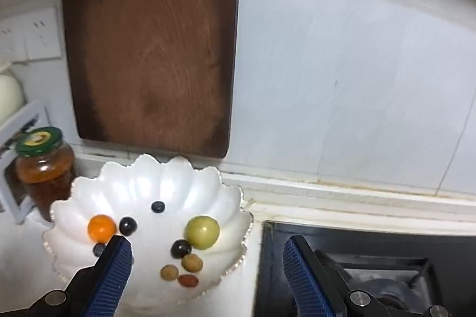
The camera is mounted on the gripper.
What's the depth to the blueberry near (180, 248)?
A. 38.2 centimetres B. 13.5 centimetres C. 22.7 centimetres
A.
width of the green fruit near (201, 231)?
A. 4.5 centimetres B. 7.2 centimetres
A.
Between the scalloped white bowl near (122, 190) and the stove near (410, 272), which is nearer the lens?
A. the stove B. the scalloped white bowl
A.
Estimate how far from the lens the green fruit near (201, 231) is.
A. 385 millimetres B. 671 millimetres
A.
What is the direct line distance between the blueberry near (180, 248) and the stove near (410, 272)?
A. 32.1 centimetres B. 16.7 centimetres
A.
